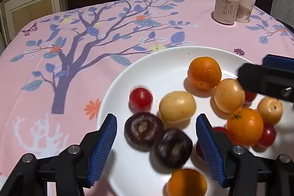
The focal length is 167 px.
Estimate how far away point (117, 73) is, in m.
0.26
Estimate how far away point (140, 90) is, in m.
0.20
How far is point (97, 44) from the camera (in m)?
0.33
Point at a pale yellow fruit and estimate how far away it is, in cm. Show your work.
Pixel: (177, 107)
Edge pixels: (160, 116), (194, 98)
Apparent size = √((194 - 160)² + (116 - 98)²) = 38 px
True size ≈ 4.2 cm
Depth = focal length · true size / apparent size = 167 · 4.2 / 38 = 18.5 cm
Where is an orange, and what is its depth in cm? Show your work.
Pixel: (204, 72)
Edge pixels: (192, 85), (216, 61)
Apparent size = √((216 - 192)² + (85 - 61)²) = 34 px
True size ≈ 4.6 cm
Depth = focal length · true size / apparent size = 167 · 4.6 / 34 = 22.6 cm
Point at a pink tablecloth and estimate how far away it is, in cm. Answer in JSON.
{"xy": [23, 66], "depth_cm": 27.6}
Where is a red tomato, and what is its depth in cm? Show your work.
Pixel: (141, 99)
Edge pixels: (128, 99), (152, 99)
Apparent size = 152 - 128 = 24 px
True size ≈ 2.9 cm
Depth = focal length · true size / apparent size = 167 · 2.9 / 24 = 20.2 cm
